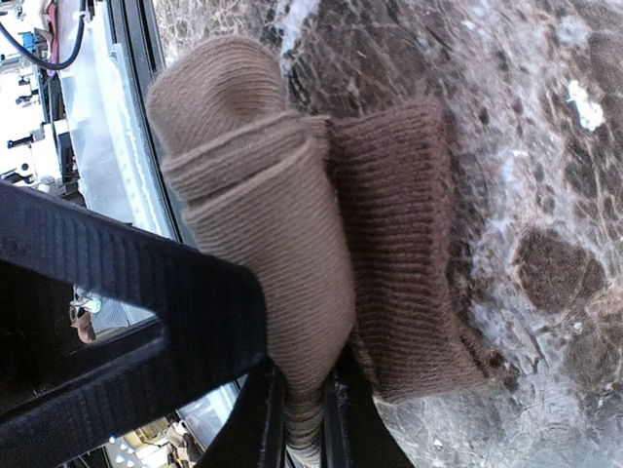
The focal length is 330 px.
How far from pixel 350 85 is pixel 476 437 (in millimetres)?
95

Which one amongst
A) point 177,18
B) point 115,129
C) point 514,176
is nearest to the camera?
point 514,176

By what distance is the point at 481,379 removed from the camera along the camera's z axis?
0.065 m

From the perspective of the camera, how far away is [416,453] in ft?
0.302

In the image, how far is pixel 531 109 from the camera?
0.042 metres

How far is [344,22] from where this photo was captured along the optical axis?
62 mm

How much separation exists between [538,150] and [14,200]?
0.267 ft

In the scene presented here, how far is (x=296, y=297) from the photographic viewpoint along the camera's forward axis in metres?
0.061

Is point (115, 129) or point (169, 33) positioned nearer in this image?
point (169, 33)

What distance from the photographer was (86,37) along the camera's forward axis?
221 millimetres

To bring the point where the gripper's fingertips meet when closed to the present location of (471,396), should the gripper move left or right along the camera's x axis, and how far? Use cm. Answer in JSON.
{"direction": "right", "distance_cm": 4.1}

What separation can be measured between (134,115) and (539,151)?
19.8 centimetres

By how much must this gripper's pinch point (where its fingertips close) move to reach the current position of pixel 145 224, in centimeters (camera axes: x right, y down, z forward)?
(-10.9, -3.7, 13.4)

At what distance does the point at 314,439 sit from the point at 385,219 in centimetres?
5.6

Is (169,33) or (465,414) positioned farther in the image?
(169,33)

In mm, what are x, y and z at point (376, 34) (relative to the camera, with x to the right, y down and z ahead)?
(15, -40, 58)

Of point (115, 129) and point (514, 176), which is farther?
point (115, 129)

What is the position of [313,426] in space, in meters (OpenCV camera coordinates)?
(0.003, 0.046, 0.071)

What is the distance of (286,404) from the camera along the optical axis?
6.7cm

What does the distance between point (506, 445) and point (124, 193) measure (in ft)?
0.914

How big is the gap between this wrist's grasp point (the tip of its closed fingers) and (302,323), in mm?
23

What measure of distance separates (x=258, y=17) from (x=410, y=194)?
6.4cm

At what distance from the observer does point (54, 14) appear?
1.208 feet

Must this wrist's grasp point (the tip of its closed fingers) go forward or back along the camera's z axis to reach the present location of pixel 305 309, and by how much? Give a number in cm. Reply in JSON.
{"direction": "back", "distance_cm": 1.9}

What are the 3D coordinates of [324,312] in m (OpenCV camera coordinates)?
(0.004, 0.015, 0.063)

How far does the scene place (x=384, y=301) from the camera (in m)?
0.070

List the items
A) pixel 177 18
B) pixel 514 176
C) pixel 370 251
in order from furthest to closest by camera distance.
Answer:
pixel 177 18 → pixel 370 251 → pixel 514 176
